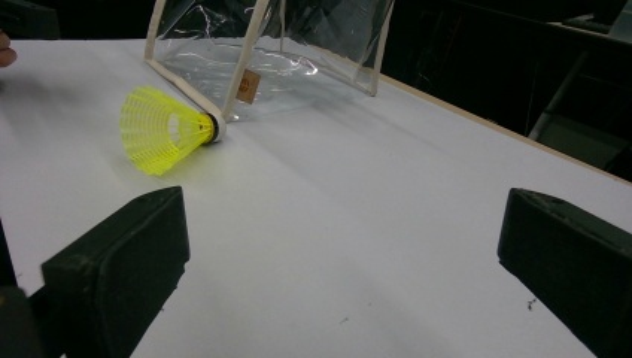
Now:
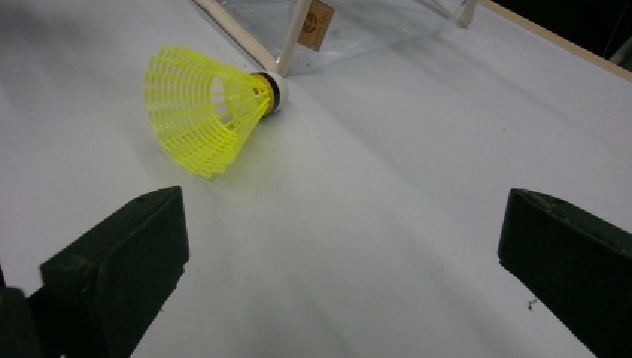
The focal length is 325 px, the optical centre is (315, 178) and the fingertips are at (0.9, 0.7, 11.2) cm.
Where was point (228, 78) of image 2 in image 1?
[182, 116]
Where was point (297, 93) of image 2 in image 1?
[235, 131]
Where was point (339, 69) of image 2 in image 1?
[270, 119]
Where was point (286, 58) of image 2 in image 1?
[228, 109]
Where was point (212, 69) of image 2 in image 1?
[170, 107]
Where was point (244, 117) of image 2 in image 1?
[191, 142]
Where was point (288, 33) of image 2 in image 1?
[228, 90]
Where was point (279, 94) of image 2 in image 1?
[218, 127]
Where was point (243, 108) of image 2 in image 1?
[192, 137]
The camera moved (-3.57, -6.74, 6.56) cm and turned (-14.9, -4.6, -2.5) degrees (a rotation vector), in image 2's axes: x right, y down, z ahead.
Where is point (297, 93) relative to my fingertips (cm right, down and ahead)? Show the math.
In image 1: (235, 131)
Lens distortion: small
Without the rotation = (235, 131) rotated by (14.9, 4.6, 2.5) degrees = (261, 38)
Parallax in y = 38 − 93 = -55 px
Pixels from centre = 38 − 178 = -140 px
Depth = (focal length × move down − pixels from centre × move ahead) ÷ parallax = (325 × (-6.74) − (-140) × 6.56) ÷ (-55) = (-2190.5 − (-918.4)) ÷ (-55) = -1272.1 ÷ (-55) = 23.1 cm
Right of the camera = (x − centre x) × depth ÷ focal length = (297 − 315) × 23.1 ÷ 325 = -1.3 cm
Down from the camera = (y − centre y) × depth ÷ focal length = (93 − 178) × 23.1 ÷ 325 = -6.0 cm
From the fingertips = (right, down, depth) − fingertips = (-1.3, -6.0, 23.1) − (0.9, 0.7, 11.2) = (-2.2, -6.7, 11.9) cm
Would the fingertips close on that exact spot? no
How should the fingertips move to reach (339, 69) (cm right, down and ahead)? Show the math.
In image 1: (270, 119)
Lens distortion: small
Without the rotation = (270, 119) rotated by (14.9, 4.6, 2.5) degrees = (298, 24)
Parallax in y = 24 − 69 = -45 px
Pixels from centre = 24 − 178 = -154 px
Depth = (focal length × move down − pixels from centre × move ahead) ÷ parallax = (325 × (-6.74) − (-154) × 6.56) ÷ (-45) = (-2190.5 − (-1010.24)) ÷ (-45) = -1180.26 ÷ (-45) = 26.2 cm
Right of the camera = (x − centre x) × depth ÷ focal length = (339 − 315) × 26.2 ÷ 325 = 1.9 cm
Down from the camera = (y − centre y) × depth ÷ focal length = (69 − 178) × 26.2 ÷ 325 = -8.8 cm
From the fingertips = (right, down, depth) − fingertips = (1.9, -8.8, 26.2) − (0.9, 0.7, 11.2) = (1.0, -9.5, 15.0) cm
Would the fingertips close on that exact spot? no
